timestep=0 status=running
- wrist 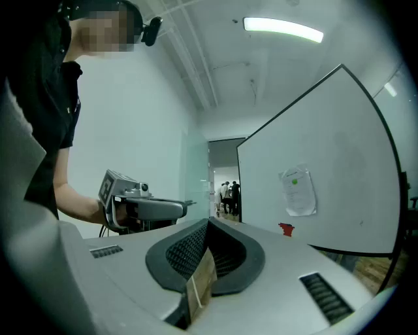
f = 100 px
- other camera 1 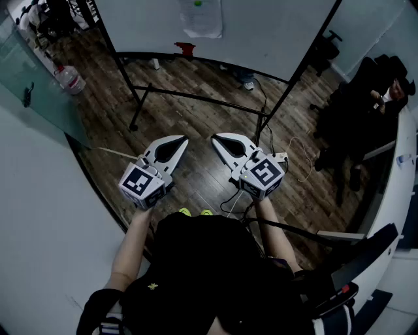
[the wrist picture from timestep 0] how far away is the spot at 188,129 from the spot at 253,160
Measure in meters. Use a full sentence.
The distance of the spot at 253,160 from the spot at 188,129 is about 1.39 metres.
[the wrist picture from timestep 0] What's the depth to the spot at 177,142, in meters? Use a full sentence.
Seen from the camera, the spot at 177,142 lies at a depth of 1.54 metres.
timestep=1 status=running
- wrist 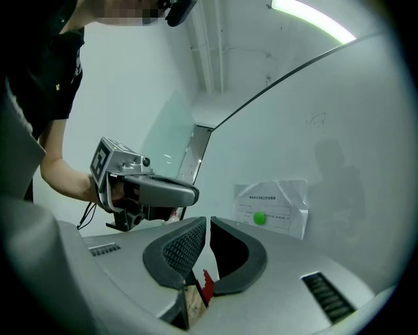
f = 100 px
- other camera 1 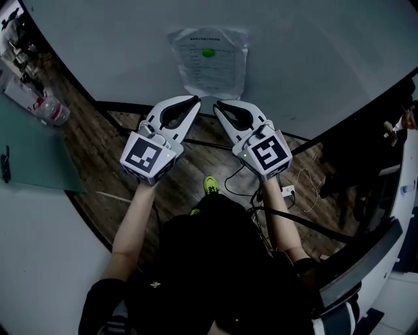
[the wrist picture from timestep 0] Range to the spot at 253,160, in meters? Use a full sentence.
From the look of it, the spot at 253,160 is 0.86 metres from the camera.
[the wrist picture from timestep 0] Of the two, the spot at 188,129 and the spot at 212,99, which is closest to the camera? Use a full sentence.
Comparing the spot at 188,129 with the spot at 212,99, the nearer to the camera is the spot at 188,129.
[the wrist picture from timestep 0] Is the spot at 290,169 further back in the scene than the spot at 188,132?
no
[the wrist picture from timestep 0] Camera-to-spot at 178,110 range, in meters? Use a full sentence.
The camera sees the spot at 178,110 at a depth of 1.68 metres.
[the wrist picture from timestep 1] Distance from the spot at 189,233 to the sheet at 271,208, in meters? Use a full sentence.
In the real scene, the sheet at 271,208 and the spot at 189,233 are separated by 0.19 metres, point to point.
